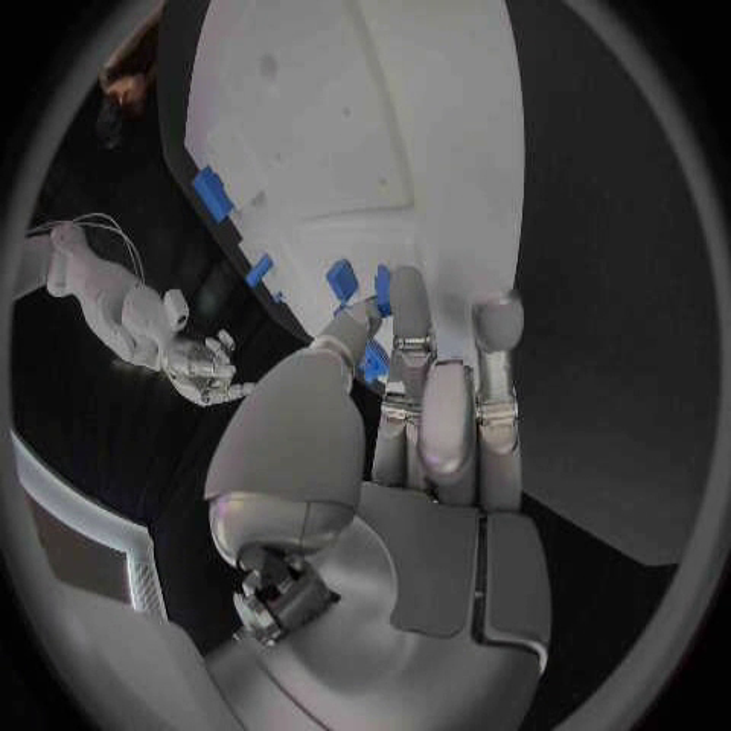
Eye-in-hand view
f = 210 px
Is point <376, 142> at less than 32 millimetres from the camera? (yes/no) No.
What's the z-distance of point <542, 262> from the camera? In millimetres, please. Somewhere near 66 millimetres.
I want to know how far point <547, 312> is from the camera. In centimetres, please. Estimated at 7.8 centimetres.
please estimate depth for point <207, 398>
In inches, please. Looks like 11.7 inches.
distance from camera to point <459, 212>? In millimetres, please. 77 millimetres.
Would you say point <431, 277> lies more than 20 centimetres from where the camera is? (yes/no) No.
